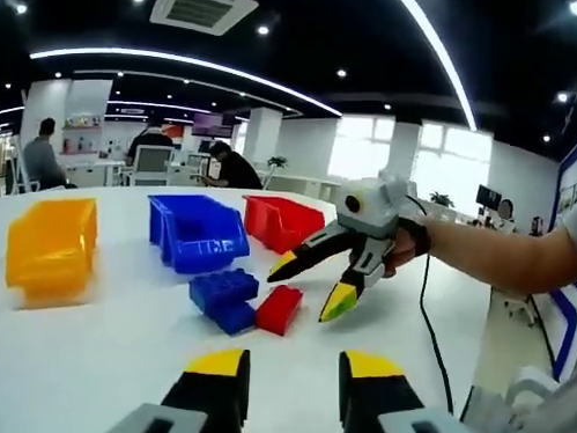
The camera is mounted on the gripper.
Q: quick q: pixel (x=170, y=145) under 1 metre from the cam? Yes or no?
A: no
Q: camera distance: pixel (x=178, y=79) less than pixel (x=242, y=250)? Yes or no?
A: no
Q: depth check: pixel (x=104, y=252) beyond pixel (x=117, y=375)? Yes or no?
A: yes
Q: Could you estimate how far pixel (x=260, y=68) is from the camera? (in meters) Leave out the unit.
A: 3.77
